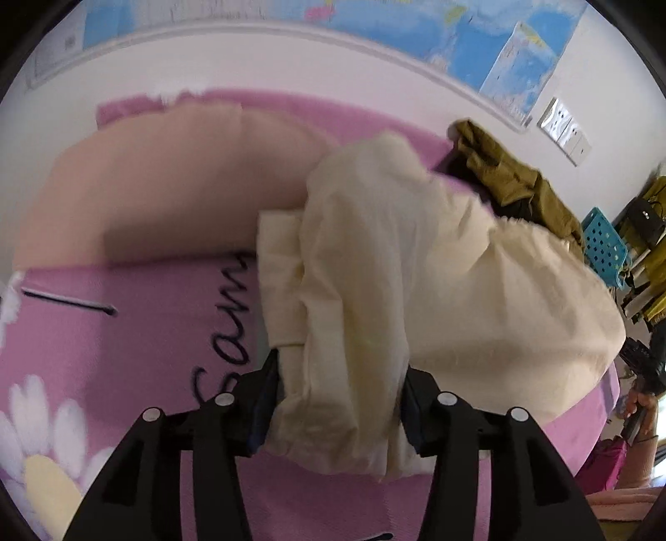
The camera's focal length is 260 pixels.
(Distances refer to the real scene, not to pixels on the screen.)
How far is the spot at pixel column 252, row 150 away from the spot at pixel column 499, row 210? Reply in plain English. 0.390 m or so.
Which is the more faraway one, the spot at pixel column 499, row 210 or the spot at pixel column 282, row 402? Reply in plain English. The spot at pixel column 499, row 210 sits farther back.
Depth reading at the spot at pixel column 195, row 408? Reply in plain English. About 0.117 m from the camera.
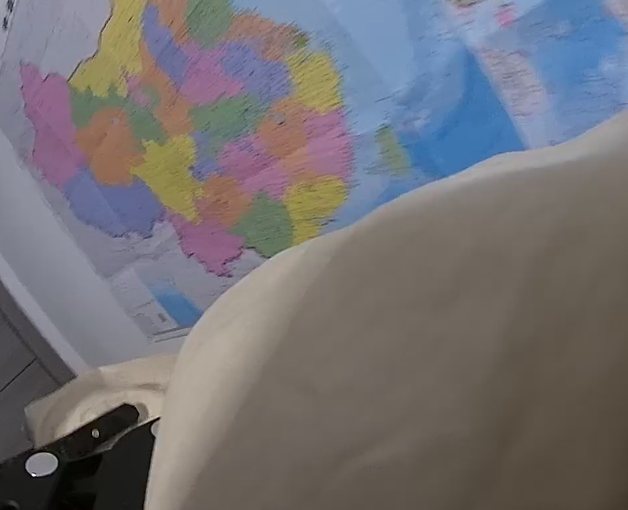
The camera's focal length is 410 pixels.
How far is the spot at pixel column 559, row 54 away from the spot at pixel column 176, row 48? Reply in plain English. 0.360 m or so.
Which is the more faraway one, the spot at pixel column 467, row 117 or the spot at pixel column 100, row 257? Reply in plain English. The spot at pixel column 100, row 257 sits farther back.
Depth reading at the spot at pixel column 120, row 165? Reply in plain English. About 0.528 m from the camera.
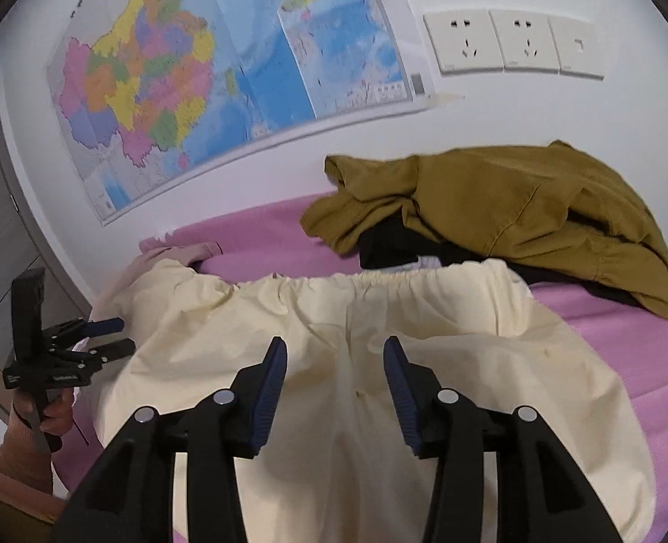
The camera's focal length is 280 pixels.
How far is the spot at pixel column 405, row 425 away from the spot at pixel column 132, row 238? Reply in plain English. 0.867 m or so.
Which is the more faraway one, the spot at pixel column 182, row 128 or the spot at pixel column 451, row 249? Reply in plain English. The spot at pixel column 182, row 128 sits farther back.
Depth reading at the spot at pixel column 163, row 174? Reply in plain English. About 0.487 m from the camera.
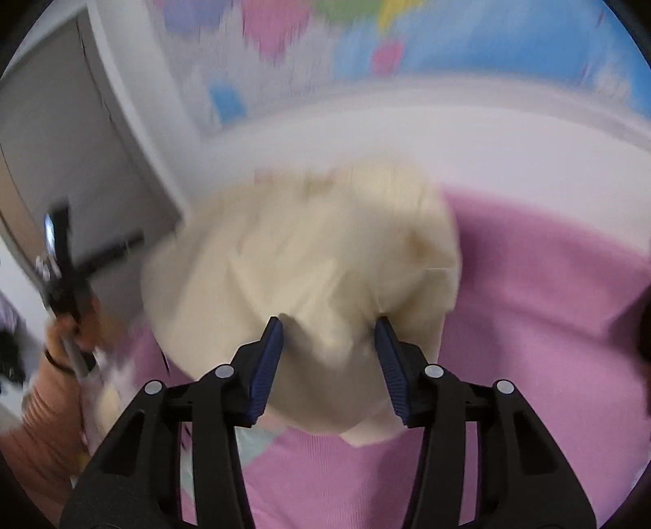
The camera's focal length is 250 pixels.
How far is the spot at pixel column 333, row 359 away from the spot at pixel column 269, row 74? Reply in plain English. 0.321 m or so.
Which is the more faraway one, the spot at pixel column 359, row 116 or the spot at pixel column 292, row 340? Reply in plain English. The spot at pixel column 359, row 116 sits farther back.
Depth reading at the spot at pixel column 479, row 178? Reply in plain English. About 0.186 m from the camera.
